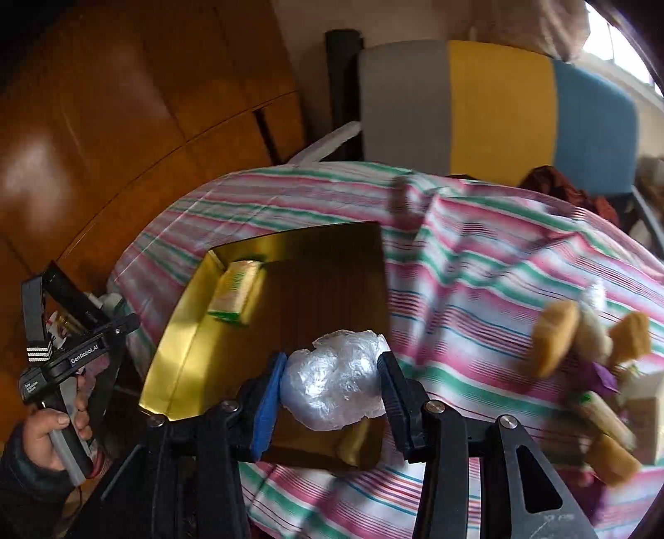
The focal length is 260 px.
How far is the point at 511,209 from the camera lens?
0.32 metres

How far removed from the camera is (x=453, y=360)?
22.6 centimetres

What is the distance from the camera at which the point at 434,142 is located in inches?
29.85

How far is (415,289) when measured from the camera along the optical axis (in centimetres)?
28.4

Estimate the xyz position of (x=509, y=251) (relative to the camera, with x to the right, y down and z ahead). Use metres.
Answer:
(0.258, -0.055, 0.299)

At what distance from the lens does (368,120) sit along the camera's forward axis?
2.805 ft

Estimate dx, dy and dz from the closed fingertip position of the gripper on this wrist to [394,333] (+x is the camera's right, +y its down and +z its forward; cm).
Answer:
(6.7, 1.0, 13.5)

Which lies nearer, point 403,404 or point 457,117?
point 403,404

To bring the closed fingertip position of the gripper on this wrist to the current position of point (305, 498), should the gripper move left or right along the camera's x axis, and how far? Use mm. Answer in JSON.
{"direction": "left", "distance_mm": 25}

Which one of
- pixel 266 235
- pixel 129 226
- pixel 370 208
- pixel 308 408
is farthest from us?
pixel 129 226

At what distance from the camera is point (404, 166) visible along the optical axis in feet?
2.94

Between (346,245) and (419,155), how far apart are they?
0.73 meters

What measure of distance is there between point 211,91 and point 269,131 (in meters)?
0.38

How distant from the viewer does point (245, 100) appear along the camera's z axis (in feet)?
2.92

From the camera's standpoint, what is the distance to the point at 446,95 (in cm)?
61.3

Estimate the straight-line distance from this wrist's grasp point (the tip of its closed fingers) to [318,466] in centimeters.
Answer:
14.5

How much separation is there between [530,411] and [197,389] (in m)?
0.39

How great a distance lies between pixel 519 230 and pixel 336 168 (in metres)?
0.39

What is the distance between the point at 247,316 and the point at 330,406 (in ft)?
0.85

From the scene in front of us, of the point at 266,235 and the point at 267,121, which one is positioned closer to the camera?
the point at 266,235

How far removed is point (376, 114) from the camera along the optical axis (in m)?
0.82

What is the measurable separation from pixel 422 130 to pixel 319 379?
0.96 metres

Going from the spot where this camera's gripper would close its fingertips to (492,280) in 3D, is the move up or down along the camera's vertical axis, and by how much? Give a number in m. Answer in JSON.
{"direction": "up", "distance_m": 0.047}

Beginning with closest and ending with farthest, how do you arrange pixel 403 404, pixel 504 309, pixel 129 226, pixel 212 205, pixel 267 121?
pixel 403 404
pixel 504 309
pixel 212 205
pixel 129 226
pixel 267 121

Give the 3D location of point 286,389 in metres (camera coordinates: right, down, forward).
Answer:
(-0.019, 0.043, 0.101)

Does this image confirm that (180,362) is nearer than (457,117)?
Yes

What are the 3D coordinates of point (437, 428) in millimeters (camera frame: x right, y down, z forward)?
(32, 42, 64)
